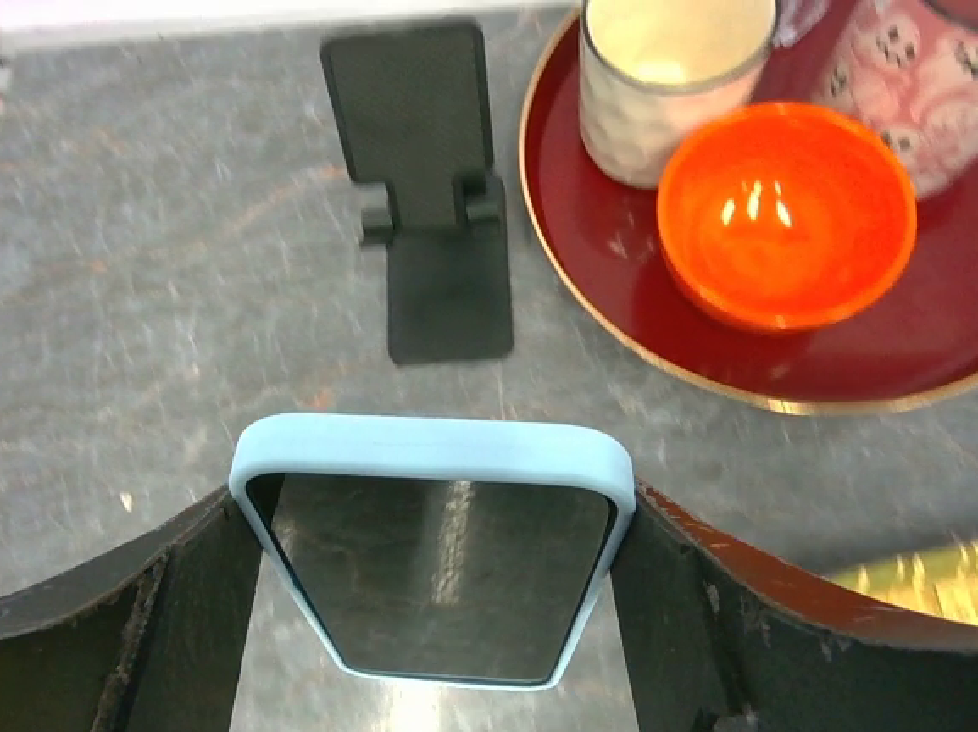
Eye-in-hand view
**Question:** how far between the red round tray at [904, 354] and the orange bowl at [787, 210]
a) 18.4cm
b) 9.4cm
c) 36.0cm
**Answer:** b

**Question:** To grasp the orange bowl, what opening width is needed?
a) 6.8cm
b) 11.0cm
**Answer:** b

**Question:** What distance is the orange bowl from the camera at?
a) 68.0cm
b) 32.6cm
c) 7.5cm
d) 15.6cm
**Answer:** b

**Question:** Guess how far the red round tray is from the lens.
a) 60.7cm
b) 111.5cm
c) 33.0cm
d) 204.9cm
**Answer:** c

